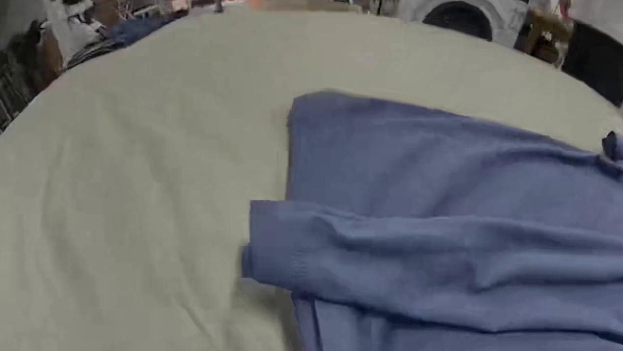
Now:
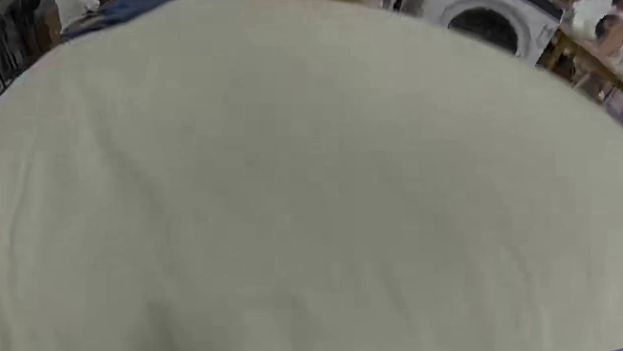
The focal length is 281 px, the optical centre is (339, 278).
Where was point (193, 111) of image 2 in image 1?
[189, 99]
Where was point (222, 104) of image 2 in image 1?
[209, 93]
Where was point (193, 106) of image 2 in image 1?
[189, 96]
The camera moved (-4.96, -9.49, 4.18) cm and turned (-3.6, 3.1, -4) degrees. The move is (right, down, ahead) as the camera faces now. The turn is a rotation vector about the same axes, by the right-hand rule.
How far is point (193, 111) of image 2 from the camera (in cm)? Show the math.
In image 1: (189, 99)
Lens distortion: too large to triangulate
Estimated depth ~ 18.7 cm
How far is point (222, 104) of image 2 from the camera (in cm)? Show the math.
In image 1: (209, 93)
Lens distortion: too large to triangulate
Estimated depth ~ 19.5 cm
